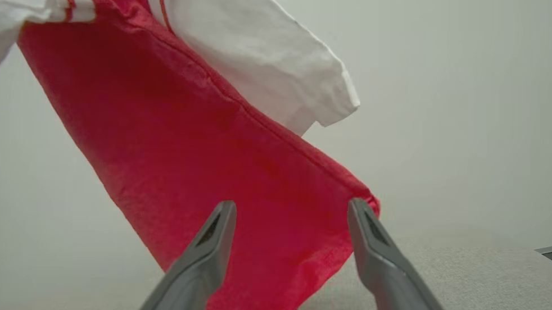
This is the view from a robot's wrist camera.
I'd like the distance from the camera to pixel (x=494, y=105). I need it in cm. Depth: 65.5 centimetres.
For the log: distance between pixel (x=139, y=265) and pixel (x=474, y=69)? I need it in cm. Around 99.7 centimetres.
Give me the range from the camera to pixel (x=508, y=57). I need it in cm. Maybe 62.7 centimetres.
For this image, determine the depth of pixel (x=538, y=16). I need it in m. I'd estimate 0.601 metres.
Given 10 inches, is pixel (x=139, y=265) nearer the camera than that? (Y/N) N
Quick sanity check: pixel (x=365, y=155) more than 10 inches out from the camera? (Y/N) Y
